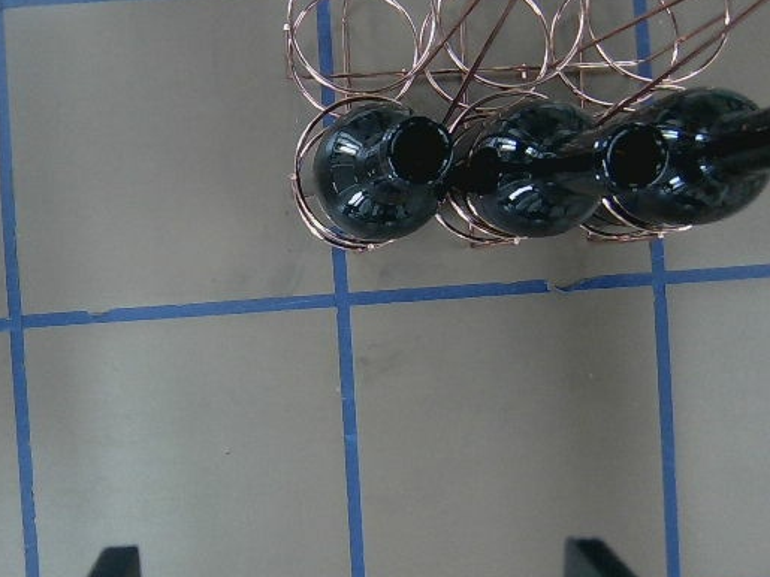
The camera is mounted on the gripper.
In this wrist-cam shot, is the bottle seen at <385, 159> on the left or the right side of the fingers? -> Right.
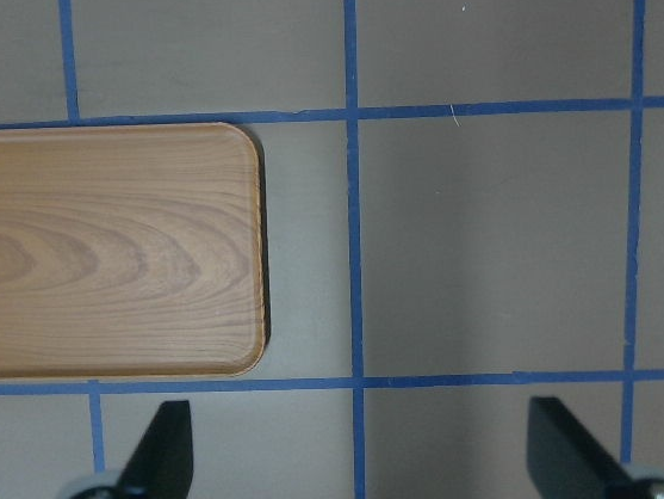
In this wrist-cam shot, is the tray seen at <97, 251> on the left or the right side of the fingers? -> Left.
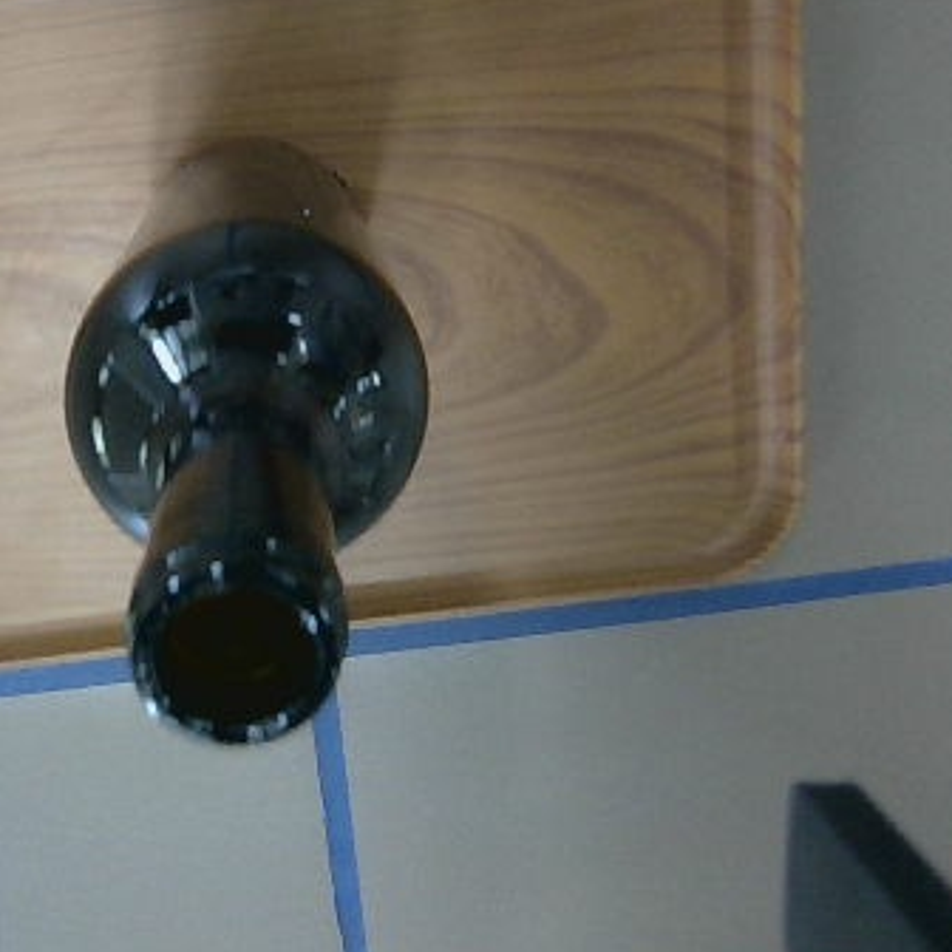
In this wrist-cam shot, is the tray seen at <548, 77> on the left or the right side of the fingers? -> Right.
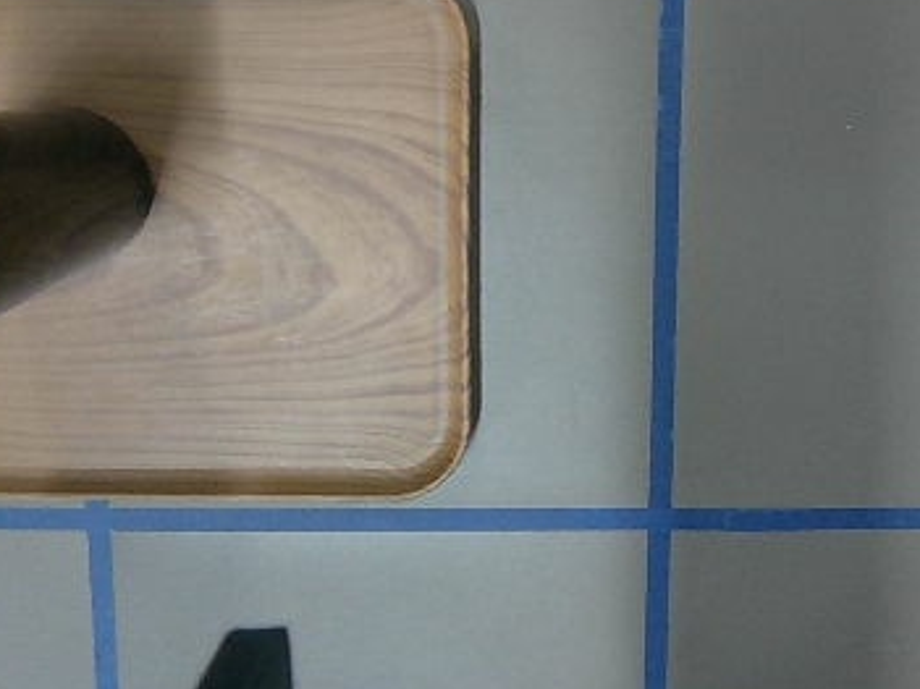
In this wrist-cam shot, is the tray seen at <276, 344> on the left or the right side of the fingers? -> Left.
